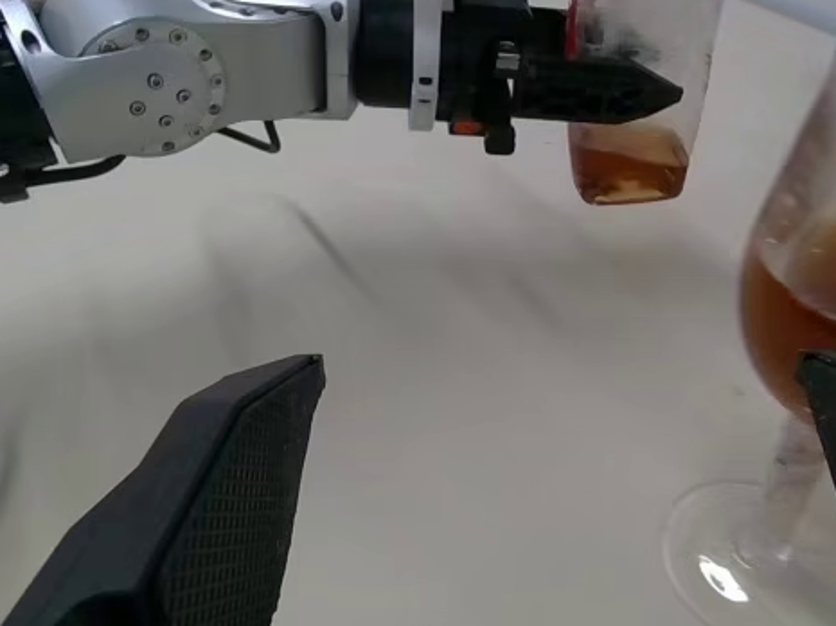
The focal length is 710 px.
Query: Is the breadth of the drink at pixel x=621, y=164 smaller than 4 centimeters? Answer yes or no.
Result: No
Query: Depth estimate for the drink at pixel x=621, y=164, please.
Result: 33.8 centimeters
